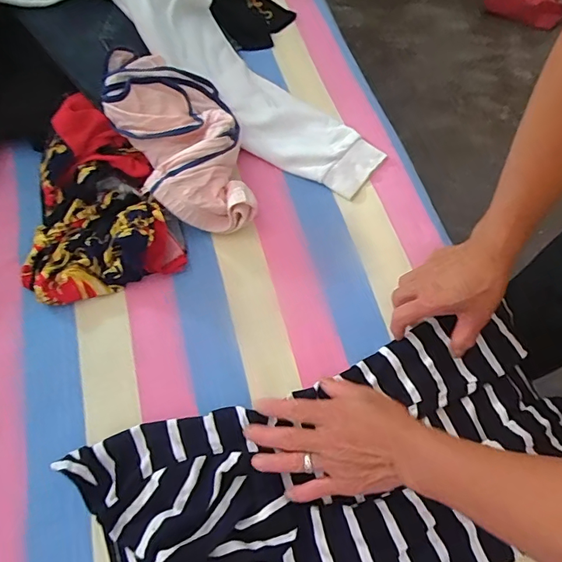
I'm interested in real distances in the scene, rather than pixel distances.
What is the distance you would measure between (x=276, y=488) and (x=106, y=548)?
6.25 inches

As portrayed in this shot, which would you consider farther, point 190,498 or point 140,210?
point 140,210

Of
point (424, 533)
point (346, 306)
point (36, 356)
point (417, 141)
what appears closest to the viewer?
point (424, 533)

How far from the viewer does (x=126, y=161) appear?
1.830 ft

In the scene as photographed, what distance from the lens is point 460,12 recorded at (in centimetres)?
148.7

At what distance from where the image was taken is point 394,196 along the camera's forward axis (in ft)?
1.980

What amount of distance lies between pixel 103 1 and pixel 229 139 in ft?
0.822

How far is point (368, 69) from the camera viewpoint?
1.395 m

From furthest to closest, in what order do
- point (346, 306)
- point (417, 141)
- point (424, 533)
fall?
point (417, 141), point (346, 306), point (424, 533)

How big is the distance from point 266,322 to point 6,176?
0.378m

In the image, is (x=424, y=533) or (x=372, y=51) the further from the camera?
(x=372, y=51)

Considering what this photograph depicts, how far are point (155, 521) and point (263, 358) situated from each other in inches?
7.99

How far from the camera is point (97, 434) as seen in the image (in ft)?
1.444

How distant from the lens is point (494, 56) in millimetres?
1435

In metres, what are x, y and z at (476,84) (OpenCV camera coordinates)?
(0.610, -0.615, 1.416)

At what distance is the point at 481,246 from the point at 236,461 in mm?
305

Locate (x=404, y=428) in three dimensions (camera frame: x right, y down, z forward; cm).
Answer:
(10.1, 12.0, 36.8)

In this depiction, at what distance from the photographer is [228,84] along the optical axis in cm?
62.0

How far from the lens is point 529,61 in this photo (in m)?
1.418

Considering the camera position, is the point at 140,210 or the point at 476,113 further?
the point at 476,113

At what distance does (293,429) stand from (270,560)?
111mm

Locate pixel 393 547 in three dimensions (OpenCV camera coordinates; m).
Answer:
(0.100, 0.237, 0.403)

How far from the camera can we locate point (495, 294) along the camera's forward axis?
1.387ft
